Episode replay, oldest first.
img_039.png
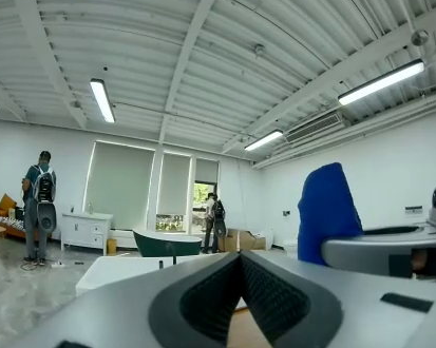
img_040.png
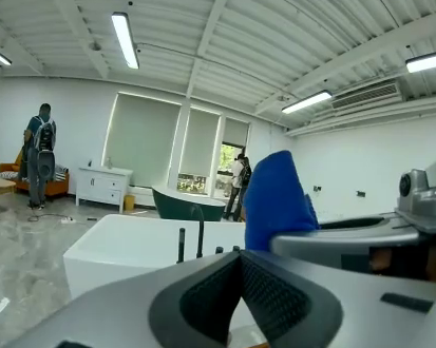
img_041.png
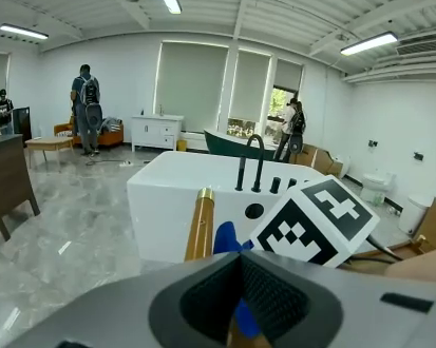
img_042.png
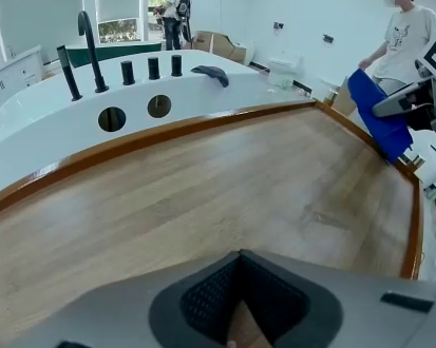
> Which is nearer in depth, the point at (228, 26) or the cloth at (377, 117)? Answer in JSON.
{"answer": "cloth at (377, 117)"}
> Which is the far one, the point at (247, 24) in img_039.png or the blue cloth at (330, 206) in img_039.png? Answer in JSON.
{"answer": "point at (247, 24) in img_039.png"}
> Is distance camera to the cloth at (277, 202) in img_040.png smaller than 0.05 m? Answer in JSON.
{"answer": false}
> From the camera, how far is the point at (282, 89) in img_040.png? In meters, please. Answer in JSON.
{"answer_m": 2.71}
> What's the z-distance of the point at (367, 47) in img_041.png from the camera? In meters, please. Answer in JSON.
{"answer_m": 1.45}
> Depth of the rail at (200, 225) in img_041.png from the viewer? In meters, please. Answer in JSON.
{"answer_m": 0.18}
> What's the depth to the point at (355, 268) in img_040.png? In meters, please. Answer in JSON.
{"answer_m": 0.06}
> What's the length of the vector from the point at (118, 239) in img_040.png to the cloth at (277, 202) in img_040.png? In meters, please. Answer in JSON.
{"answer_m": 1.05}
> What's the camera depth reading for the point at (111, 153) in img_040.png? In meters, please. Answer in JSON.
{"answer_m": 3.24}
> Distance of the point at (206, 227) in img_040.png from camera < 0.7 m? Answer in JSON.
{"answer": false}
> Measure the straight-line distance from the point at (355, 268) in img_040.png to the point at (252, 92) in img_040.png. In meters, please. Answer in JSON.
{"answer_m": 3.63}
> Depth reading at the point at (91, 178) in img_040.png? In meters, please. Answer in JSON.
{"answer_m": 2.66}
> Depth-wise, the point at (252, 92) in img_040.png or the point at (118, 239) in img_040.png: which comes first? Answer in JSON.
{"answer": "point at (118, 239) in img_040.png"}
